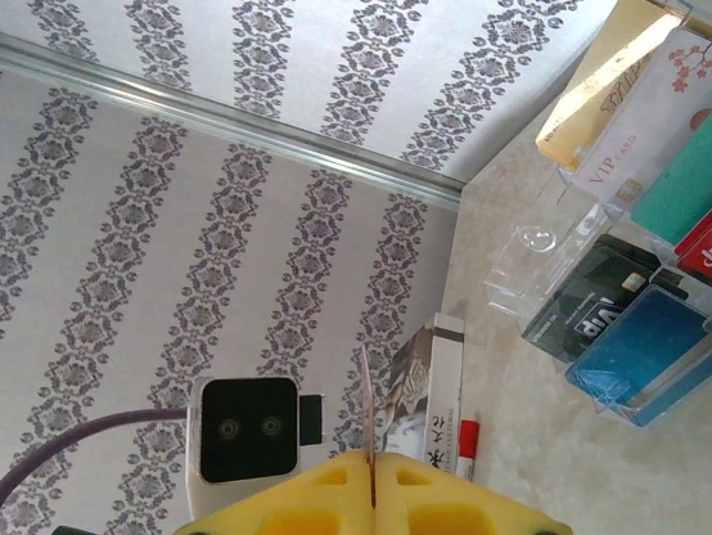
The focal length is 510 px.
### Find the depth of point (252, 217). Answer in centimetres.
About 79.2 centimeters.

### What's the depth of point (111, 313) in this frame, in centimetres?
I'd say 71.4 centimeters.

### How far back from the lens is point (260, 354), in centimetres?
Roughly 74.2 centimeters from the viewpoint.

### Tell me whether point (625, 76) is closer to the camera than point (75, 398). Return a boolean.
true

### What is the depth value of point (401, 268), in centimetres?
Looks like 82.2 centimeters.

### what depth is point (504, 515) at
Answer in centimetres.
Roughly 6.6 centimeters.

